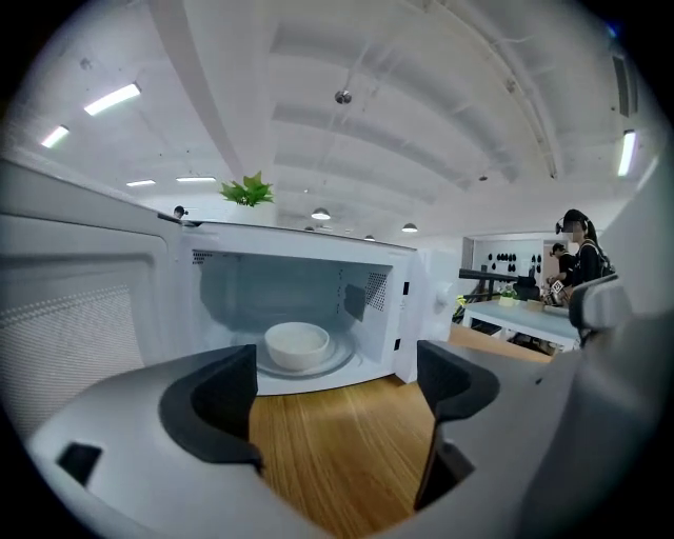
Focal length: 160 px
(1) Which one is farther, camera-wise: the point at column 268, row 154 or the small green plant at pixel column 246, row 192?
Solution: The point at column 268, row 154 sits farther back.
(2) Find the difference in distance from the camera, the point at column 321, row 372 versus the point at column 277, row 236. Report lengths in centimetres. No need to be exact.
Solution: Around 4 cm, I think.
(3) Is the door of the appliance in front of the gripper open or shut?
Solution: Wide open
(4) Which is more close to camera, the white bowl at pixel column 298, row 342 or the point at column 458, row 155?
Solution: The white bowl at pixel column 298, row 342.
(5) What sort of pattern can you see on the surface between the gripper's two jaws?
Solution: It has a brown wood-grain pattern.
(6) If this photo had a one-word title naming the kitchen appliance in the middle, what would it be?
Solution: Microwave
